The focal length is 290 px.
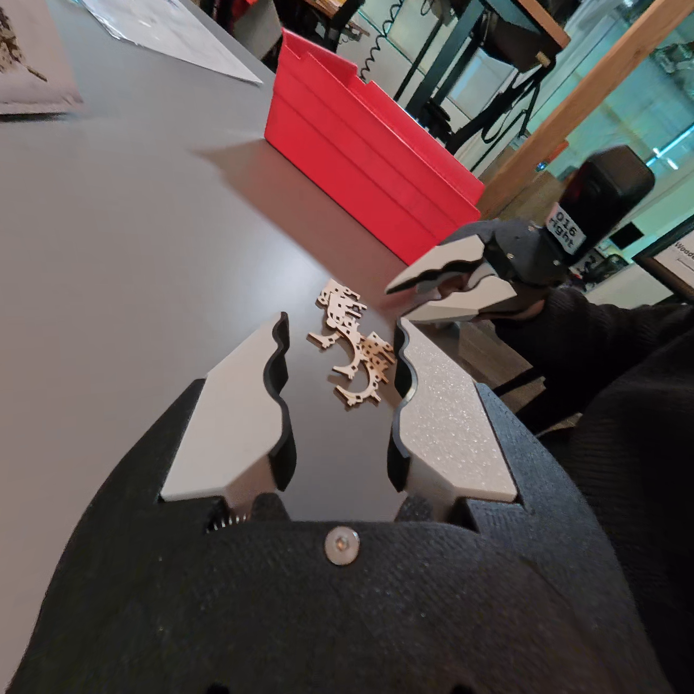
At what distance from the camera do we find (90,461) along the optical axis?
11.8 centimetres

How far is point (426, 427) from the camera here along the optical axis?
0.077m

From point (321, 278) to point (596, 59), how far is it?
232.00 inches

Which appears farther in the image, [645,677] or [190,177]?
[190,177]

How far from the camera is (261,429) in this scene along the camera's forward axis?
0.249ft

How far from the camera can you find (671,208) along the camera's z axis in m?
3.260

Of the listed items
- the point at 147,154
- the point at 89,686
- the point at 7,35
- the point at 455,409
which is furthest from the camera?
the point at 147,154

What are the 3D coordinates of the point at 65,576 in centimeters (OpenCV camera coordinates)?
(-4.8, 3.9, 4.9)

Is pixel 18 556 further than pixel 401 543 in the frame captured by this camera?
Yes

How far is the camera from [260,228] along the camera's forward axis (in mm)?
265

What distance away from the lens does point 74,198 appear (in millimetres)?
181

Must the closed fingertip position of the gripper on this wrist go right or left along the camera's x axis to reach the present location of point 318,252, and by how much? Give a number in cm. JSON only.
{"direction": "left", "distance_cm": 2.9}

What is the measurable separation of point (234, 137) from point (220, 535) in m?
0.408

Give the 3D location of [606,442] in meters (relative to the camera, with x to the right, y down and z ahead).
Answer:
(0.207, 0.076, 0.232)

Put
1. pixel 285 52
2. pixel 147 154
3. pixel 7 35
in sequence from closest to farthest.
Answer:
pixel 7 35
pixel 147 154
pixel 285 52

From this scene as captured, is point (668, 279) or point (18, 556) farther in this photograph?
point (668, 279)

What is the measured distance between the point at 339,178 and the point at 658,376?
1.232 ft

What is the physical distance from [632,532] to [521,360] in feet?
8.126

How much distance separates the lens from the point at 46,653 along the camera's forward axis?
0.042 metres

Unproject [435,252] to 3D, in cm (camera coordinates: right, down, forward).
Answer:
(7.8, -8.5, 25.9)

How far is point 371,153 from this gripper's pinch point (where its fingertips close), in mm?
269

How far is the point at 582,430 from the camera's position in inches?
10.02

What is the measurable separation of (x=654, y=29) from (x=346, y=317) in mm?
2952

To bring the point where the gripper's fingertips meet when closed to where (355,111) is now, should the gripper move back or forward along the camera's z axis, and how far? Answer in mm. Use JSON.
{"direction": "forward", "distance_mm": 155}

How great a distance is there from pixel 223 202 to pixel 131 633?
28.6 centimetres

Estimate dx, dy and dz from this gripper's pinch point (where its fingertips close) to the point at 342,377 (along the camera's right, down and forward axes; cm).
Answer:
(-0.3, 3.7, 6.6)

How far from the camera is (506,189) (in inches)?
93.63
